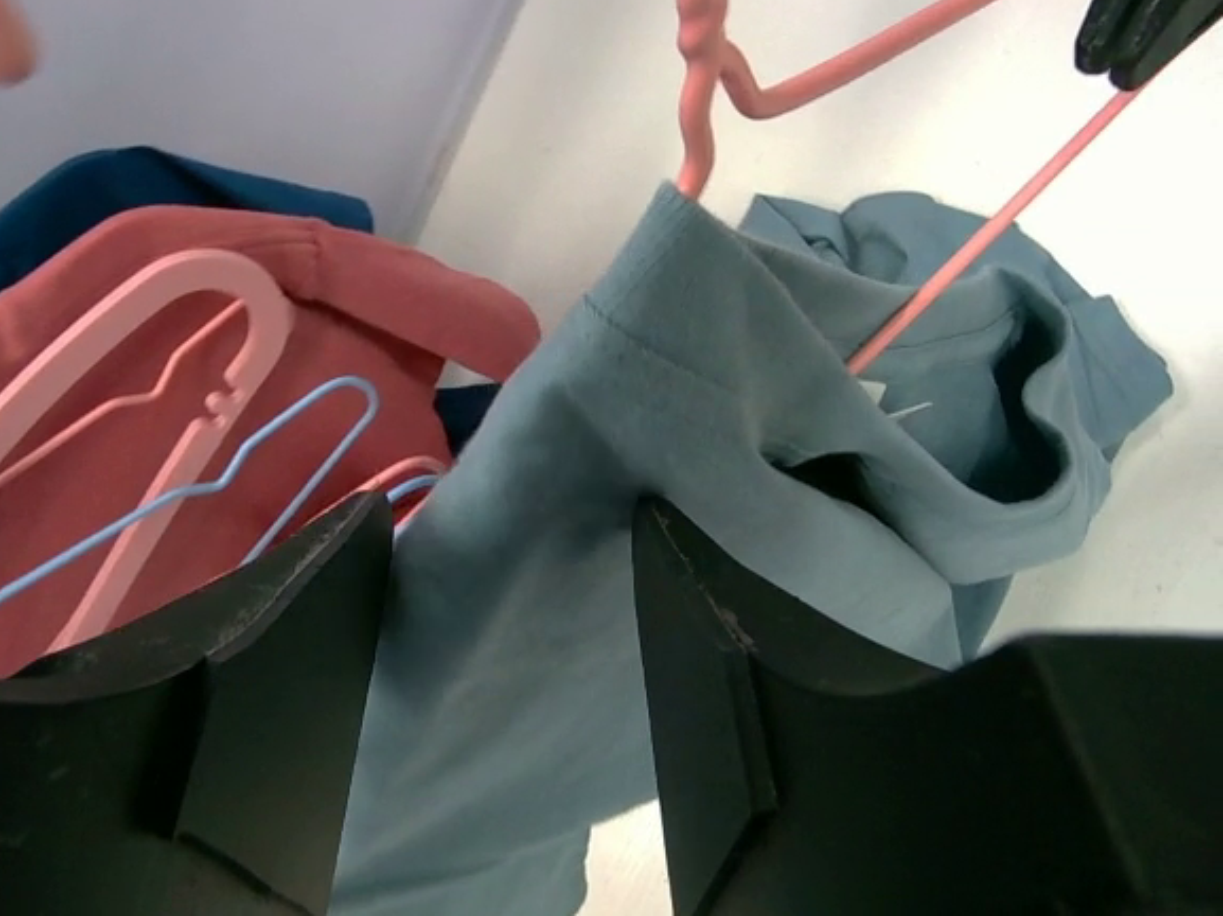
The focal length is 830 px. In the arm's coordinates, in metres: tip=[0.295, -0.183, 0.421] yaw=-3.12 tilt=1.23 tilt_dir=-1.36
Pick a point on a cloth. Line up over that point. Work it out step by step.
Cloth: at (694, 386)
Spot straight below the gripper: (505, 514)
Offset right in the picture ≈ 0.035 m
Offset up in the picture ≈ 0.018 m
Picture right, in the arm's axes = (cos(yaw), sin(yaw)) = (cos(-3.12), sin(-3.12)) = (-1.000, -0.022)
Picture up, in the arm's axes = (-sin(yaw), cos(yaw)) = (0.022, -1.000)
Move = offset right × picture right + offset up × picture up = 0.035 × (-1.000, -0.022) + 0.018 × (0.022, -1.000) = (-0.035, -0.019) m
New position = tip + move = (0.295, -0.183) + (-0.035, -0.019) = (0.260, -0.202) m
Distance to move = √((-0.035)² + (-0.019)²) = 0.040 m
Already lined up (within 0.02 m)? 0.040 ≥ 0.02, so no
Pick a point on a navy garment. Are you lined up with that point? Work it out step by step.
Navy garment: at (104, 183)
Spot straight below the gripper: (505, 514)
Offset right in the picture ≈ -0.243 m
Offset up in the picture ≈ 0.178 m
Picture right, in the arm's axes = (cos(yaw), sin(yaw)) = (cos(-3.12), sin(-3.12)) = (-1.000, -0.022)
Picture up, in the arm's axes = (-sin(yaw), cos(yaw)) = (0.022, -1.000)
Move = offset right × picture right + offset up × picture up = -0.243 × (-1.000, -0.022) + 0.178 × (0.022, -1.000) = (0.247, -0.173) m
New position = tip + move = (0.295, -0.183) + (0.247, -0.173) = (0.542, -0.356) m
Distance to move = √(0.247² + (-0.173)²) = 0.302 m
Lined up (within 0.02 m)? 0.302 ≥ 0.02, so no
